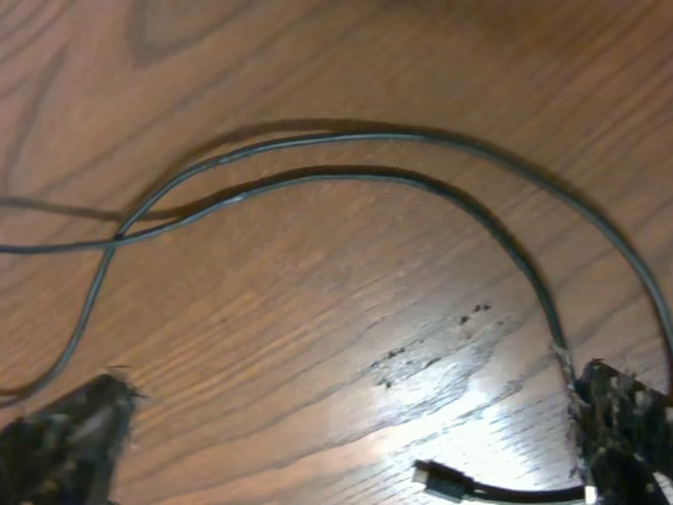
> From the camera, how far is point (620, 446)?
Point (620, 446) sits 0.082 meters from the camera.
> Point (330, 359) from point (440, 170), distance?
The distance of point (330, 359) from point (440, 170) is about 0.115 meters.
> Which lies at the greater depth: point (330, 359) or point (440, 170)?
Of point (330, 359) and point (440, 170), the more remote from the camera is point (330, 359).
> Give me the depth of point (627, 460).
From the viewpoint of this photo, point (627, 460) is 0.082 meters away.
